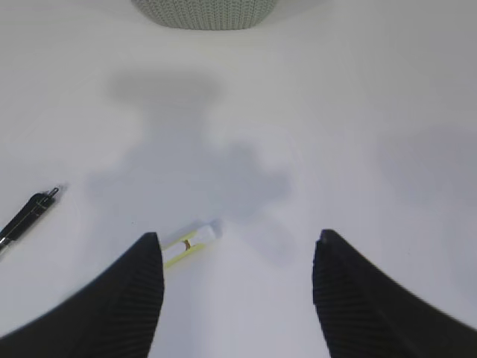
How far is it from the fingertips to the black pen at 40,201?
235 mm

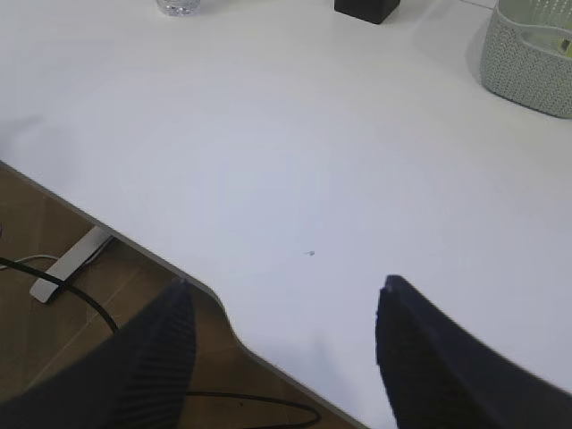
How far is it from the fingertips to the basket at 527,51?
450 mm

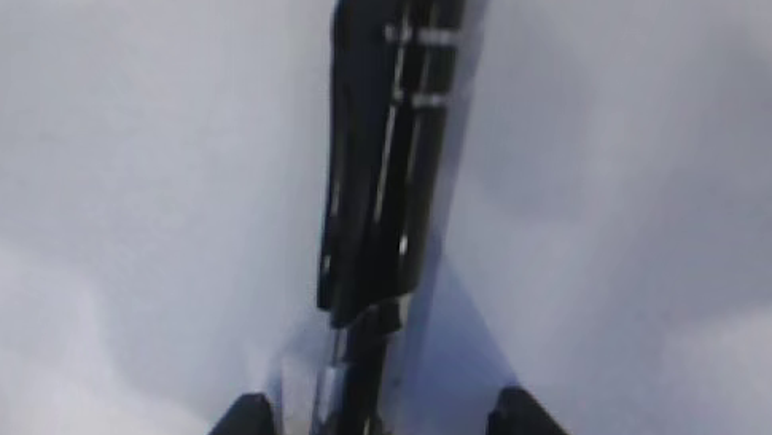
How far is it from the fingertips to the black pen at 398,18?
60 mm

